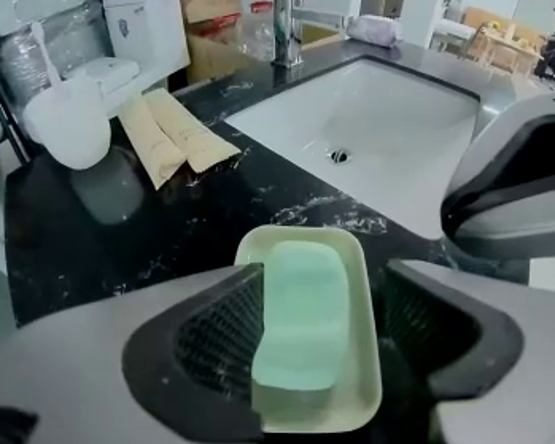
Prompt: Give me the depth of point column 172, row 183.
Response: It's about 236 millimeters away.

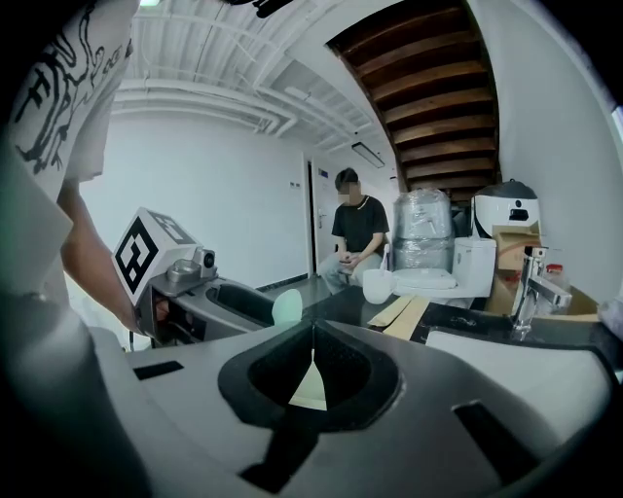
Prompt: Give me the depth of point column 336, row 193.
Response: It's about 2739 millimeters away.

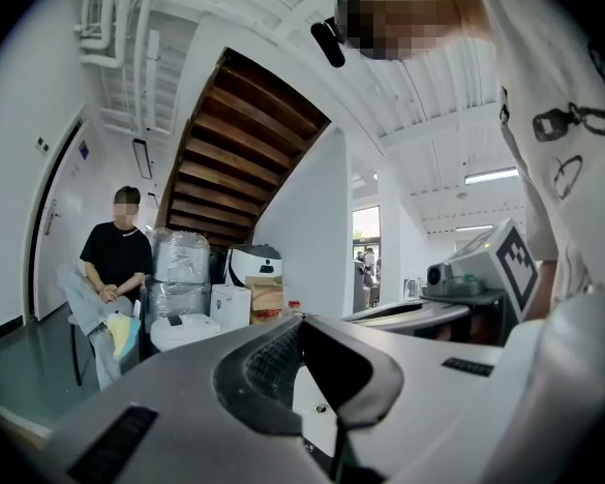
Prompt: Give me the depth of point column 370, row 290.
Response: It's about 2190 millimeters away.

